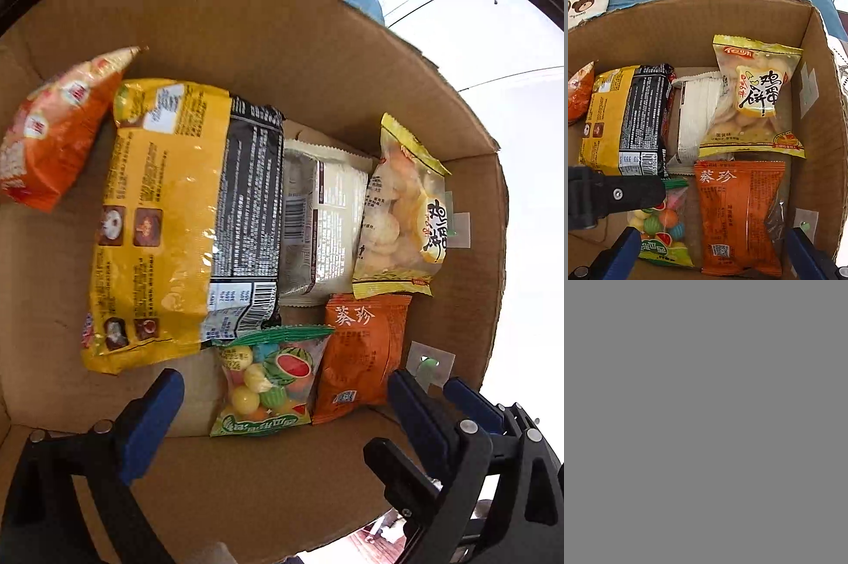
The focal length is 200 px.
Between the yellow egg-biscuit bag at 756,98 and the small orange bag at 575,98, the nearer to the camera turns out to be the yellow egg-biscuit bag.
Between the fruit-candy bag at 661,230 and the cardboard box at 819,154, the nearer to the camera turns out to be the cardboard box.
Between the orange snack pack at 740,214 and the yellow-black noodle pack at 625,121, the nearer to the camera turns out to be the orange snack pack.
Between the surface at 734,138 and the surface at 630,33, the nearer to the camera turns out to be the surface at 734,138.
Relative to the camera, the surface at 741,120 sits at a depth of 15.6 cm.
